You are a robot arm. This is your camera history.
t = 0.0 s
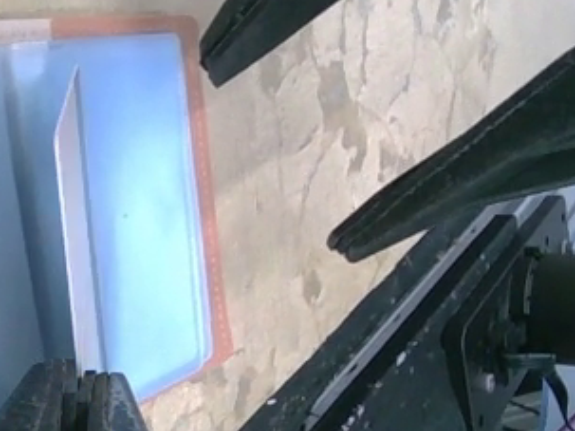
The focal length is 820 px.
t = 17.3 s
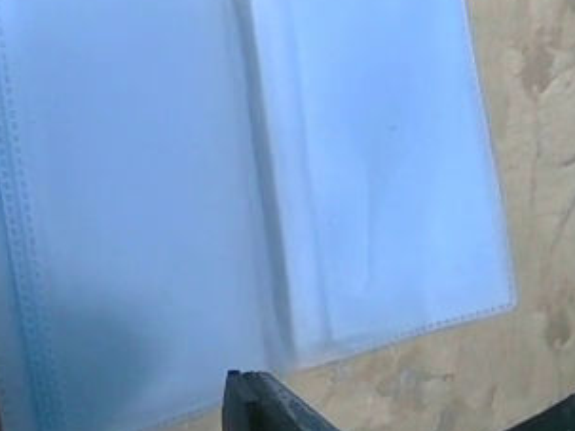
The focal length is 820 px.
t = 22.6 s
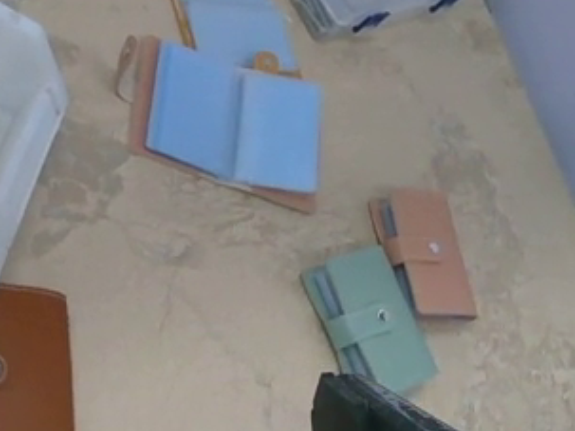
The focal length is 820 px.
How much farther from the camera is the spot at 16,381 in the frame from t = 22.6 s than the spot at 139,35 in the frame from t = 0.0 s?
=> 0.221 metres.
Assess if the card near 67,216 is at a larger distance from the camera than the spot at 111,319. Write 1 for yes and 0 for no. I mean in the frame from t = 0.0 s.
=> 0
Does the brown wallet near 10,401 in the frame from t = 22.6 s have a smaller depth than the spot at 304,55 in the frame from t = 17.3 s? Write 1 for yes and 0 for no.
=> 0
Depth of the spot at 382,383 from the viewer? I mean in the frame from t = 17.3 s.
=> 0.228 metres.
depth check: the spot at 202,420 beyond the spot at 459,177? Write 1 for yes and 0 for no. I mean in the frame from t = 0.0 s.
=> 1
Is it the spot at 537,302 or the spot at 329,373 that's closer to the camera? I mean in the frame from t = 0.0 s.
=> The spot at 329,373.
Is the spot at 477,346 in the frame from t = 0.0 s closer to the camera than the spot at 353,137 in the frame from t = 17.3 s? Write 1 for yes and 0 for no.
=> 0
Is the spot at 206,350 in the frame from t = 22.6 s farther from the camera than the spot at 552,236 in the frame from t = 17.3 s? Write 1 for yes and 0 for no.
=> 1
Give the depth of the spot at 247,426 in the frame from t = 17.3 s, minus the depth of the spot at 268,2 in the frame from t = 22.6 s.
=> -0.584 metres.
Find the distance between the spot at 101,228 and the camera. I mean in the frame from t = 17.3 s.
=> 0.157 metres.
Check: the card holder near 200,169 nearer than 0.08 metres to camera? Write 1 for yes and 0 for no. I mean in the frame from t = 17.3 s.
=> 0
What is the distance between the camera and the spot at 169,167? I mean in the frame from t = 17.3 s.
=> 0.167 metres.
